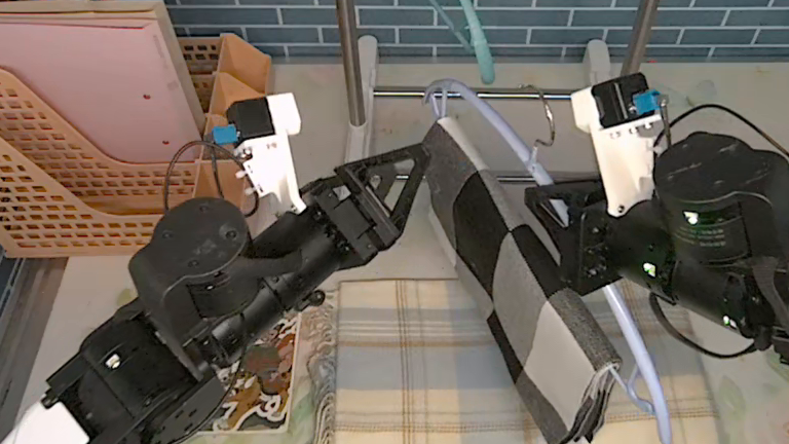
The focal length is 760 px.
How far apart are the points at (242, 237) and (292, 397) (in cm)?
49.7
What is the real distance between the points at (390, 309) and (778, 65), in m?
0.773
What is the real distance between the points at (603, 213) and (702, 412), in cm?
47.4
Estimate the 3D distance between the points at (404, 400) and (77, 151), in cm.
52.0
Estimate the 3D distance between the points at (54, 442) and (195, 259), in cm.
14.0
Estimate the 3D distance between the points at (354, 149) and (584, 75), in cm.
39.1
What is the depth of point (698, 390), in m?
0.876
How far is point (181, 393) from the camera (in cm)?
46.8
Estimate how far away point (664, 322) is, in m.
0.540
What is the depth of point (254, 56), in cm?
118.0
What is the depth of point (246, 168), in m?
0.549
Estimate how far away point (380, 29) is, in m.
1.221
